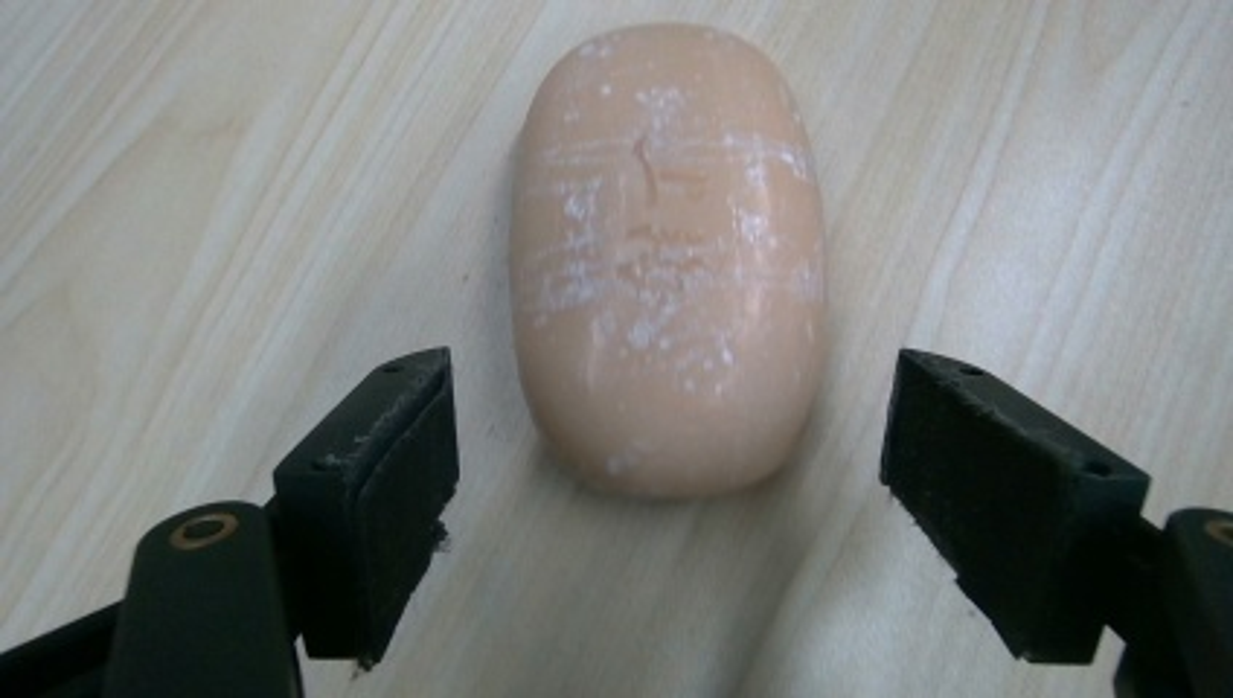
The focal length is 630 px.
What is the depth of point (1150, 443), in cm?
12.3
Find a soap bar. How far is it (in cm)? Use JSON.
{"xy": [664, 225], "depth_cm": 10.8}
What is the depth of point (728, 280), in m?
0.106
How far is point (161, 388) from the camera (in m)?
0.136
